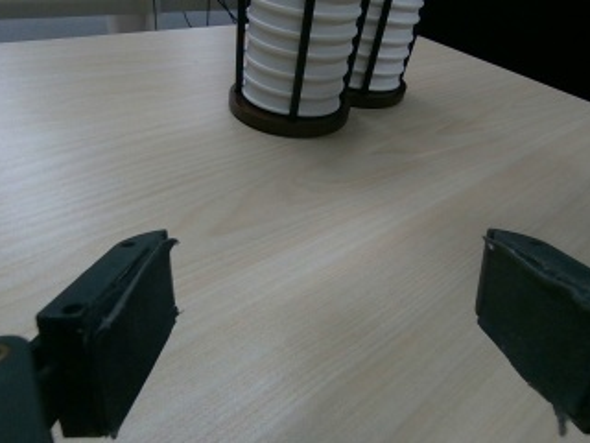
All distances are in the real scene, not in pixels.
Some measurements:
Q: Give an estimate of the distance between the point at [174, 194] and the point at [231, 76]. Tell me briefly.
A: Roughly 19.1 cm in a straight line.
Q: Estimate the distance from the camera to the point at [231, 76]. Tell me briefly.
A: Looks like 38.3 cm.
Q: What distance separates the point at [572, 120] from the camera? Tell me briefly.
A: Approximately 42.4 cm.
Q: distance camera the point at [56, 130]
Tell me briefly.
A: Its depth is about 27.3 cm.
Q: How far into the scene is the point at [174, 194], counting from the camera? Tell me briefly.
A: Close to 23.7 cm.
